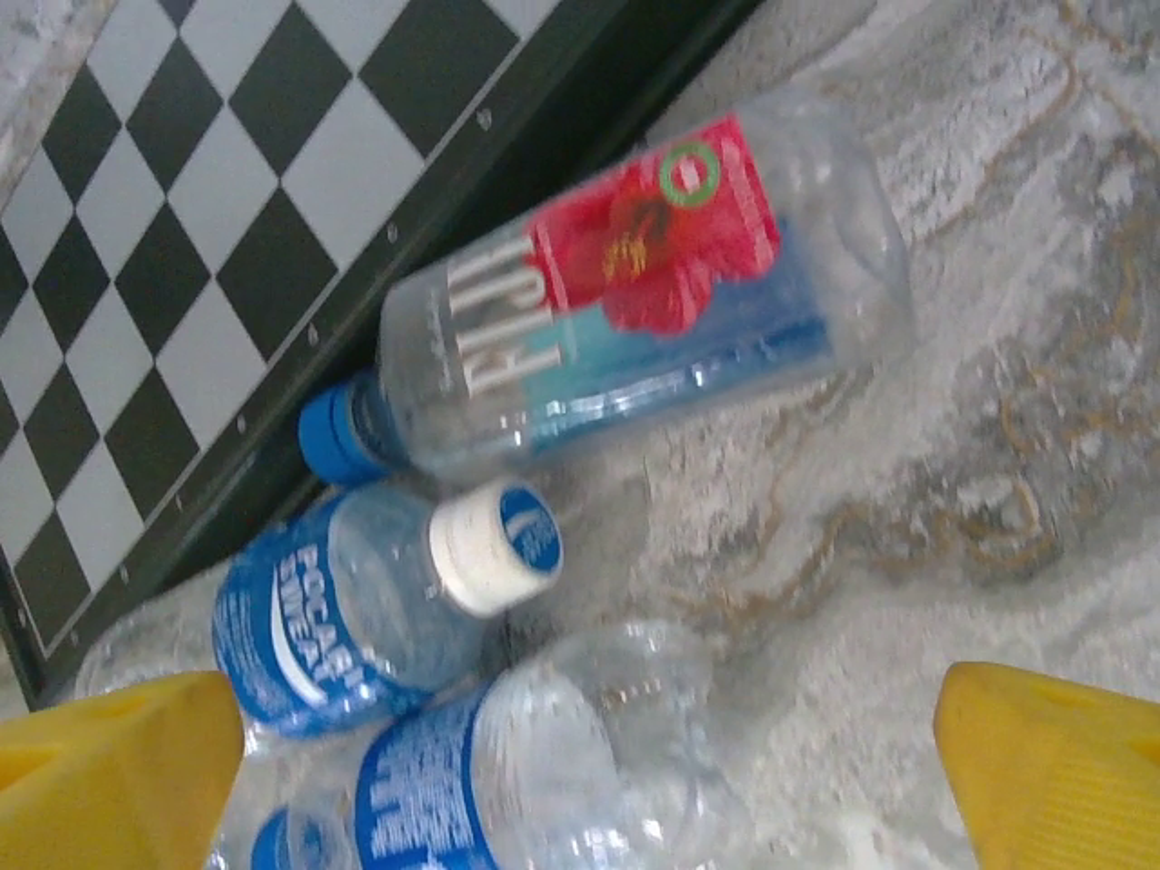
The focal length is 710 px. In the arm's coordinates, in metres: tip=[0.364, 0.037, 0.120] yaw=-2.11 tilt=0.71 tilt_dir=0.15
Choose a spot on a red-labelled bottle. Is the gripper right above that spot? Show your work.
Red-labelled bottle: at (635, 310)
Spot straight below the gripper: (778, 599)
Offset right in the picture ≈ -0.014 m
Offset up in the picture ≈ 0.066 m
Picture right, in the arm's axes = (cos(yaw), sin(yaw)) = (cos(-2.11), sin(-2.11)) = (-0.513, -0.858)
Picture up, in the arm's axes = (-sin(yaw), cos(yaw)) = (0.858, -0.513)
Move = offset right × picture right + offset up × picture up = -0.014 × (-0.513, -0.858) + 0.066 × (0.858, -0.513) = (0.064, -0.022) m
Goal = tip + move = (0.364, 0.037) + (0.064, -0.022) = (0.428, 0.015) m
Distance to move = √(0.064² + (-0.022)²) = 0.068 m
Lined up (within 0.02 m)? 0.068 ≥ 0.02, so no
